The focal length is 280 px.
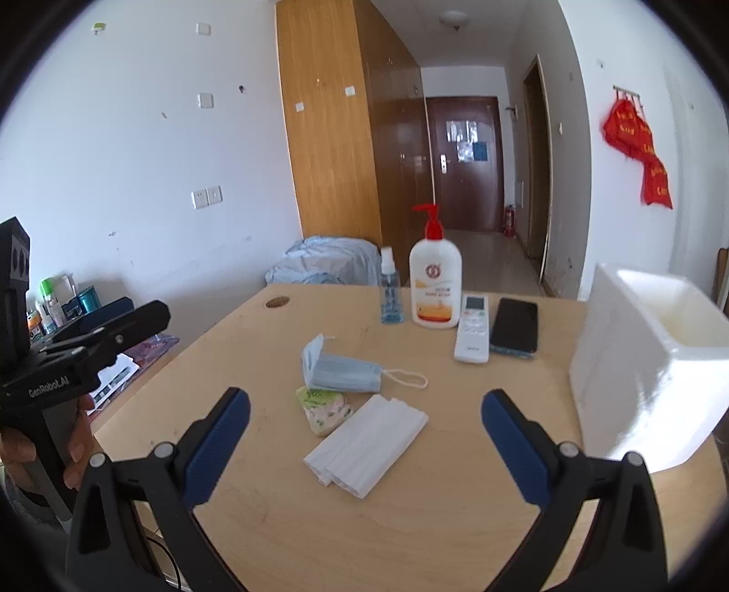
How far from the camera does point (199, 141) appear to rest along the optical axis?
38.60 inches

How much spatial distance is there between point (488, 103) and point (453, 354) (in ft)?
13.353

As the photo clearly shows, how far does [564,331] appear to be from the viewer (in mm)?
388

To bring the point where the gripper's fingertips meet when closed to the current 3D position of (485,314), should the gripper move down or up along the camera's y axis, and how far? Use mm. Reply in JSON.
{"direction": "up", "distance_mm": 29}

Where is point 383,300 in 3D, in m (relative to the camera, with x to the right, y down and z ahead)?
(0.031, -0.016, 0.469)

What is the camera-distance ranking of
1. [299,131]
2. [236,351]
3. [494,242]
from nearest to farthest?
[236,351]
[299,131]
[494,242]

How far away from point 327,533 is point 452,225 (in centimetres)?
417.0

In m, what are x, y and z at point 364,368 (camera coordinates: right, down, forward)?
(-0.001, 0.072, 0.337)

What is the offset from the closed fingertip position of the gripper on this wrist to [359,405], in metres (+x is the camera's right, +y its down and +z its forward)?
(-0.008, 0.079, 0.198)

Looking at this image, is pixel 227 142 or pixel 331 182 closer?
pixel 227 142

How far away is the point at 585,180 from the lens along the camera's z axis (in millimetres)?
1071

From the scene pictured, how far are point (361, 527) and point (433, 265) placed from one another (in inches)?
13.58

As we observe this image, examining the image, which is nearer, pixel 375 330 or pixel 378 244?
pixel 375 330

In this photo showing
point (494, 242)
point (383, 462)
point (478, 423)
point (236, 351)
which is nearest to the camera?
point (383, 462)

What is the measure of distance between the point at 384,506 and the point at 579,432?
22.9 centimetres

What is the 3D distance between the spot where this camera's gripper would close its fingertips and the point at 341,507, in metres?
0.168

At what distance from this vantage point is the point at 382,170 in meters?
1.657

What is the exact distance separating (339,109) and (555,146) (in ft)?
5.142

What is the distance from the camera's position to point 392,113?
1770 millimetres

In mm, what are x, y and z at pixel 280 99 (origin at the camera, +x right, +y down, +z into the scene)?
(-565, -1402, 1410)

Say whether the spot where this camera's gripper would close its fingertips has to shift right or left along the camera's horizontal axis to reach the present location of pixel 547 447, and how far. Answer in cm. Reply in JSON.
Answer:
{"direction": "right", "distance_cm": 5.4}

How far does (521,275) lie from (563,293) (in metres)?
0.800

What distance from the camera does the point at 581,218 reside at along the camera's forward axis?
1216 millimetres

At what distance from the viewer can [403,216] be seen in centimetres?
219.7

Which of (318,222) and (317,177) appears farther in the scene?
(318,222)

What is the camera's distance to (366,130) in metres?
1.410

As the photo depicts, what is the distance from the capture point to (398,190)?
2.006 meters
